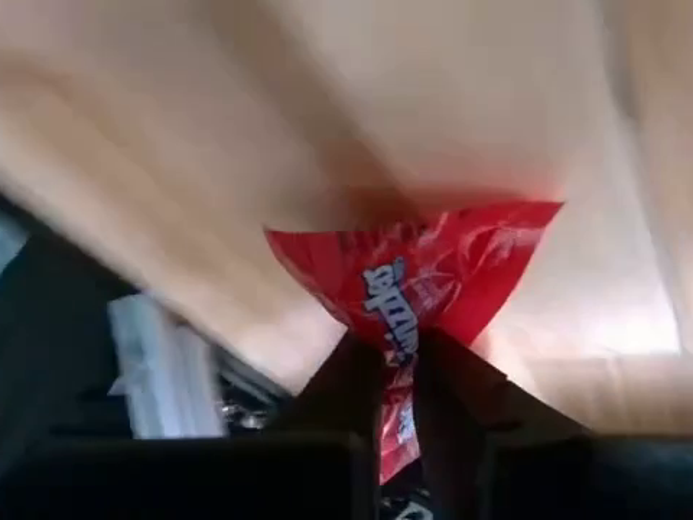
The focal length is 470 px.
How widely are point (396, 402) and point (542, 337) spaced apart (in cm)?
3.9

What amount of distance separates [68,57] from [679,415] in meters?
0.16

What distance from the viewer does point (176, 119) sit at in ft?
0.27

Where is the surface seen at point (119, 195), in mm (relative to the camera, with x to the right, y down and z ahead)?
(-51, -14, 107)

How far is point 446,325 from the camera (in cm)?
9.4

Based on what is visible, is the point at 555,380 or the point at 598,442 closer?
the point at 598,442

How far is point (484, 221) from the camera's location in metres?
0.08

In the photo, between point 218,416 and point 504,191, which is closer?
point 504,191

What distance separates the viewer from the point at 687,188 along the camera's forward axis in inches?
2.65

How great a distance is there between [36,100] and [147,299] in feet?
0.23

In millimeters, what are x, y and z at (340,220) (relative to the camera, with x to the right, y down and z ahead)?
(-1, -8, 94)

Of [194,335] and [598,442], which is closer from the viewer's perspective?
[598,442]

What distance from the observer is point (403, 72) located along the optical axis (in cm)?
6.5

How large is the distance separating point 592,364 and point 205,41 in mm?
108

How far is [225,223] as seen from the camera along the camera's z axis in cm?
10.4

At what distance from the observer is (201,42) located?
0.07m

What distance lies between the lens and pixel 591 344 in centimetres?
10.5

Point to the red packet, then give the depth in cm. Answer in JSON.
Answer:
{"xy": [415, 289], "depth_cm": 8.9}
